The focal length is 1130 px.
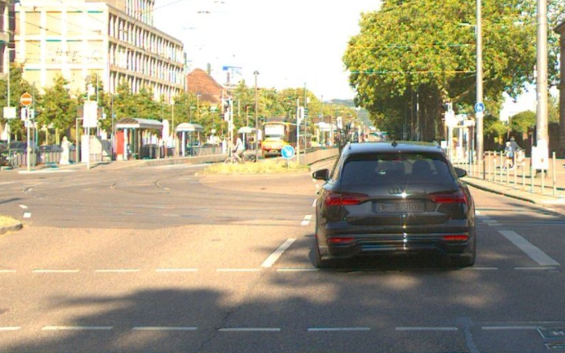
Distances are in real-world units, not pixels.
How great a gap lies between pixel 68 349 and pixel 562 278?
5617 mm

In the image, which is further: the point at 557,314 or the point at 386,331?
the point at 557,314

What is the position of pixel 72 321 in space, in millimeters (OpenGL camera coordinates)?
(-1724, -1138, -9724)

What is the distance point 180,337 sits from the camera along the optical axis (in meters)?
8.83

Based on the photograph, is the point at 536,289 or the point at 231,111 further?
the point at 231,111

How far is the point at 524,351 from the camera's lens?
7.86 m

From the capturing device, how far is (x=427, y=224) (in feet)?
39.4

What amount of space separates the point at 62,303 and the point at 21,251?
5496 mm

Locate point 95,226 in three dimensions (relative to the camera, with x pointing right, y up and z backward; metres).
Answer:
(-3.20, -0.81, -20.15)

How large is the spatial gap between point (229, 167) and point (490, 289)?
137 ft

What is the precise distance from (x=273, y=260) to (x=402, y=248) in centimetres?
261

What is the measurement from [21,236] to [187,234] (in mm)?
2641

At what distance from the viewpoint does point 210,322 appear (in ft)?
31.1

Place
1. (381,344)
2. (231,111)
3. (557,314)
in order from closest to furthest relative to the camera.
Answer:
(381,344) < (557,314) < (231,111)

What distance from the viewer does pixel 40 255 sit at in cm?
1520

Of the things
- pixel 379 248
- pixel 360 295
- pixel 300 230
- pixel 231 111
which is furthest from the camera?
pixel 231 111

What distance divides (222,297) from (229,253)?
395 centimetres

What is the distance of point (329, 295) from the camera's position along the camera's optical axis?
1094cm

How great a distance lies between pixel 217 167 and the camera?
52019 mm

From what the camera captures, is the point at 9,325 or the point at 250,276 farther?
the point at 250,276

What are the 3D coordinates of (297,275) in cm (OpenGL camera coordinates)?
(17, -104, -1249)

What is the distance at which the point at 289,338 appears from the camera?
8.67 metres

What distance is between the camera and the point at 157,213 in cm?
2332
